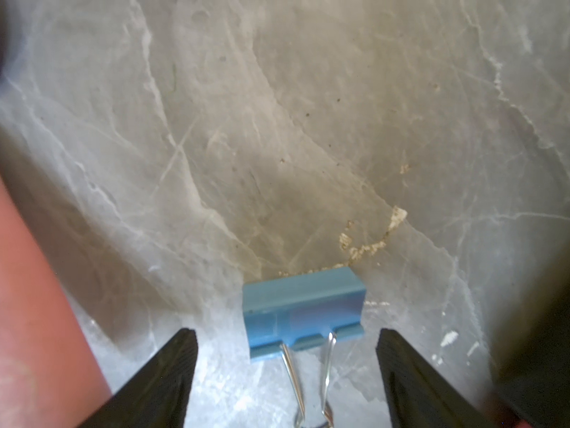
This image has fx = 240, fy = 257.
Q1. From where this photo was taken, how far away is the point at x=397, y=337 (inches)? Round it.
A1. Around 3 inches.

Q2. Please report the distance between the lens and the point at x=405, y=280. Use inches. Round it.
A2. Around 5 inches.

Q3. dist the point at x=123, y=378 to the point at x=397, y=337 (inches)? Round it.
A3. Around 5 inches.

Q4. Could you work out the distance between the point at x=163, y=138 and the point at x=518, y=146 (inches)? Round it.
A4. Around 7 inches.

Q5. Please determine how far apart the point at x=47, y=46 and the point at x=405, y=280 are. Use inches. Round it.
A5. Around 7 inches.

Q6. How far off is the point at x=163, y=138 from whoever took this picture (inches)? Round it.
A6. Around 4 inches.

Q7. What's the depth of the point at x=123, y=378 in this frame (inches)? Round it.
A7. Around 4 inches.

